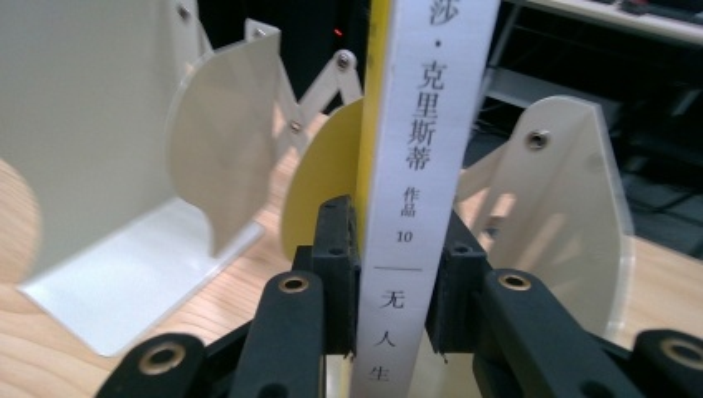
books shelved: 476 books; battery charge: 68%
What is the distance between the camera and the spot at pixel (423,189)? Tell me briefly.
About 68 mm from the camera.
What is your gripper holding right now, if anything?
My gripper is holding a book by its spine, which has Chinese characters on it.
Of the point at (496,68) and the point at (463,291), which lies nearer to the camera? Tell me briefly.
The point at (463,291), it seems.
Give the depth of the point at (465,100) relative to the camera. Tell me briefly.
61 mm, roughly.
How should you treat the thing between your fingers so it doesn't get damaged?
Grip firmly but gently, without bending it
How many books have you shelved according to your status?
476 books
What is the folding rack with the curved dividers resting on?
A light wood-grain surface
